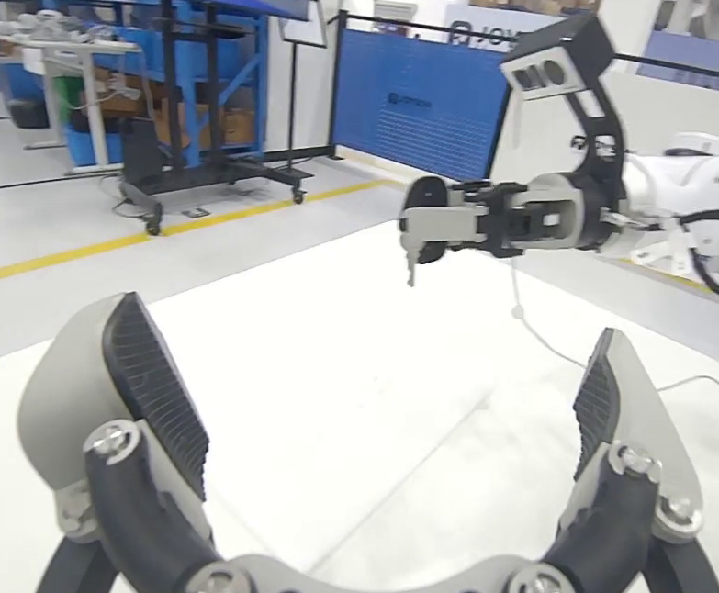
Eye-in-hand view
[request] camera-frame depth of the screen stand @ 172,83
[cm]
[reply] 228.8 centimetres.
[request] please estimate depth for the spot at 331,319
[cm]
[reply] 51.5 centimetres.
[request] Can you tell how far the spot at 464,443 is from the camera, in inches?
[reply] 15.2 inches.
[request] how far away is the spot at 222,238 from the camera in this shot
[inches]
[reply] 85.9 inches.
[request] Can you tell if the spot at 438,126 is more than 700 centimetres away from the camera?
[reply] No.
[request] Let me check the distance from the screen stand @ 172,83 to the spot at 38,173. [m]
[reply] 1.037 metres.
